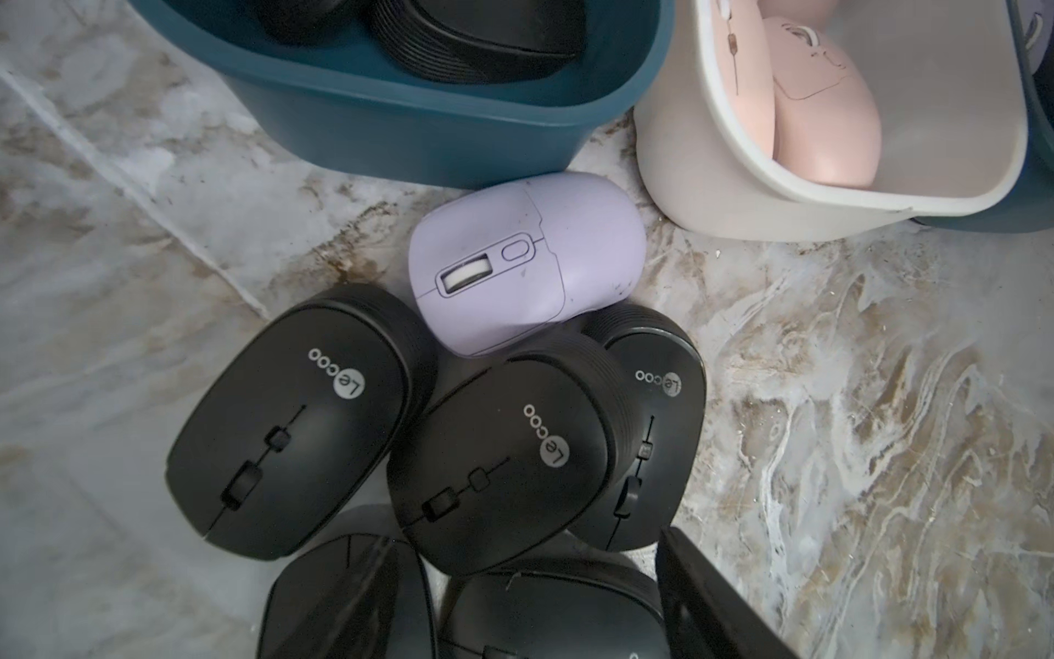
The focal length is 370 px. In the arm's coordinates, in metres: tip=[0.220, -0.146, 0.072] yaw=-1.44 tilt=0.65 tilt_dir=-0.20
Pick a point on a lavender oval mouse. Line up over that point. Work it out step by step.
Lavender oval mouse: at (528, 252)
Spot straight below the gripper: (500, 518)
Gap right in the image ≈ 0.010 m
Gap up in the image ≈ 0.086 m
Image right, in the arm's axes = (cos(yaw), sin(yaw)) = (cos(-1.44), sin(-1.44)) = (0.130, -0.991)
Image up, in the arm's axes = (-sin(yaw), cos(yaw)) = (0.991, 0.130)
Move = gap right × image right + gap up × image up = 0.010 × (0.130, -0.991) + 0.086 × (0.991, 0.130) = (0.087, 0.001) m
Goal = tip + move = (0.220, -0.146) + (0.087, 0.001) = (0.307, -0.145) m
Length of the move = √(0.087² + 0.001²) = 0.087 m
Already lined up (within 0.02 m)? 0.087 ≥ 0.02, so no
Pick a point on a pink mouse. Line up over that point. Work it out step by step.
Pink mouse: at (829, 127)
Spot straight below the gripper: (500, 518)
Gap right in the image ≈ 0.157 m
Gap up in the image ≈ 0.157 m
Image right, in the arm's axes = (cos(yaw), sin(yaw)) = (cos(-1.44), sin(-1.44)) = (0.130, -0.991)
Image up, in the arm's axes = (-sin(yaw), cos(yaw)) = (0.991, 0.130)
Move = gap right × image right + gap up × image up = 0.157 × (0.130, -0.991) + 0.157 × (0.991, 0.130) = (0.176, -0.135) m
Goal = tip + move = (0.220, -0.146) + (0.176, -0.135) = (0.396, -0.281) m
Length of the move = √(0.176² + (-0.135)²) = 0.222 m
Already lined up (within 0.02 m)? 0.222 ≥ 0.02, so no
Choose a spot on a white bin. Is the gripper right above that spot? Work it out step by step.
White bin: at (931, 51)
Spot straight below the gripper: (500, 518)
Gap right in the image ≈ 0.215 m
Gap up in the image ≈ 0.199 m
Image right, in the arm's axes = (cos(yaw), sin(yaw)) = (cos(-1.44), sin(-1.44)) = (0.130, -0.991)
Image up, in the arm's axes = (-sin(yaw), cos(yaw)) = (0.991, 0.130)
Move = gap right × image right + gap up × image up = 0.215 × (0.130, -0.991) + 0.199 × (0.991, 0.130) = (0.225, -0.187) m
Goal = tip + move = (0.220, -0.146) + (0.225, -0.187) = (0.445, -0.333) m
Length of the move = √(0.225² + (-0.187)²) = 0.293 m
Lined up (within 0.02 m)? 0.293 ≥ 0.02, so no
